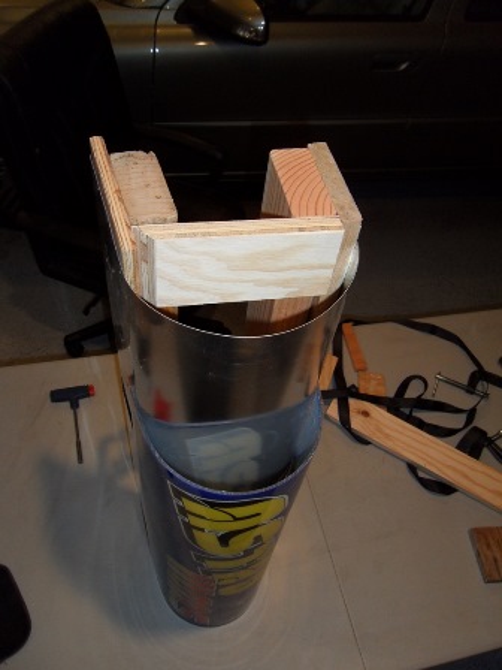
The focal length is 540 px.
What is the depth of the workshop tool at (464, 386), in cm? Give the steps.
Edge pixels: (433, 388), (489, 392)
Physical size across the view ≈ 13.2 cm
Apparent size = √((489 − 433)² + (392 − 388)²) = 56 px
Depth = focal length × physical size ÷ apparent size = 540 × 13.2 ÷ 56 = 127.3 cm
